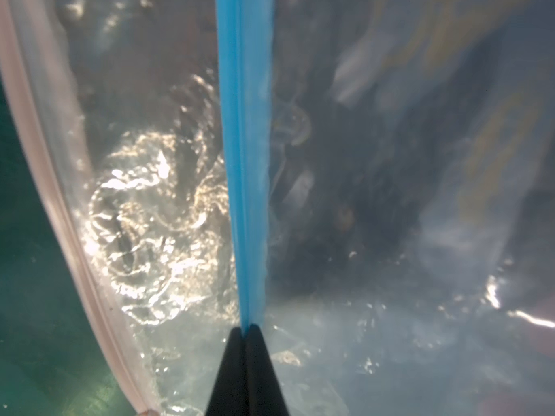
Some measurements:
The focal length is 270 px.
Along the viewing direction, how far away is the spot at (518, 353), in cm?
9.9 centimetres
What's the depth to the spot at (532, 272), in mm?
85 millimetres
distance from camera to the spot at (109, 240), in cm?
9.2 centimetres
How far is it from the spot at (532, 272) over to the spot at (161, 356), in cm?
13.4 centimetres
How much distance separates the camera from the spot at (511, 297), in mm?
89 millimetres
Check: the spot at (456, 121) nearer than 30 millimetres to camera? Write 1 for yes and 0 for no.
0
